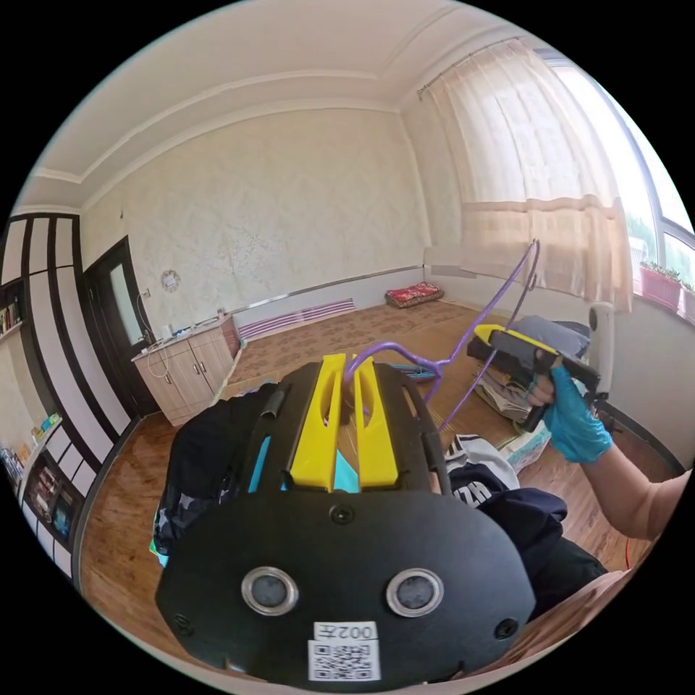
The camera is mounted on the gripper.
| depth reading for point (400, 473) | 0.2 ft |
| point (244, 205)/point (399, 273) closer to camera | Point (244, 205) |
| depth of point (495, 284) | 4.7 ft |
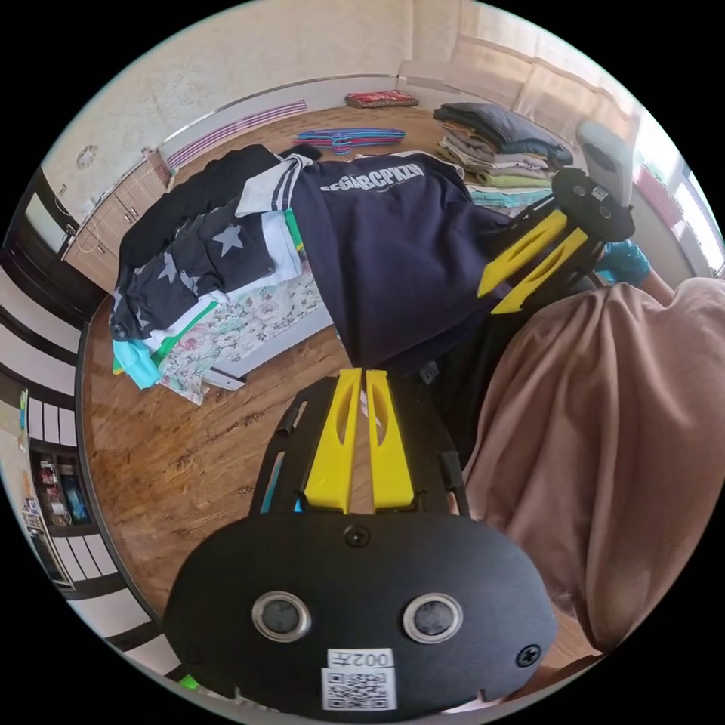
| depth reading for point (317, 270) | 1.2 ft |
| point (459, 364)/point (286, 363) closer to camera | Point (459, 364) |
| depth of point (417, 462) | 0.2 ft |
